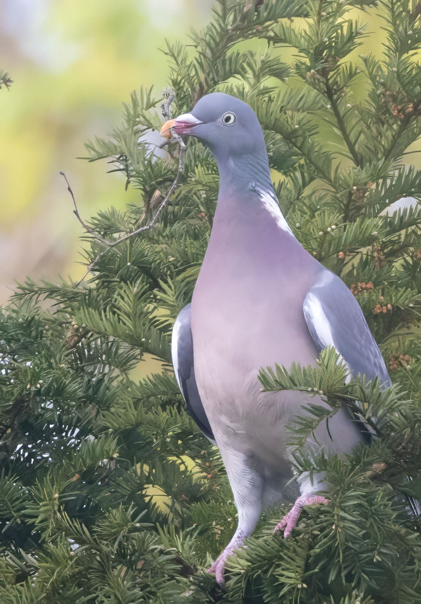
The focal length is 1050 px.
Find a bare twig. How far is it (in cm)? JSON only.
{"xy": [161, 206], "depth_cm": 72.2}
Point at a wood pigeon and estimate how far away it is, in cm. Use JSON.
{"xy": [259, 324], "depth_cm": 71.5}
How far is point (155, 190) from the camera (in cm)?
84.4
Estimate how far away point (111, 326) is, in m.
0.740
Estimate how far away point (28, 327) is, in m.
0.794
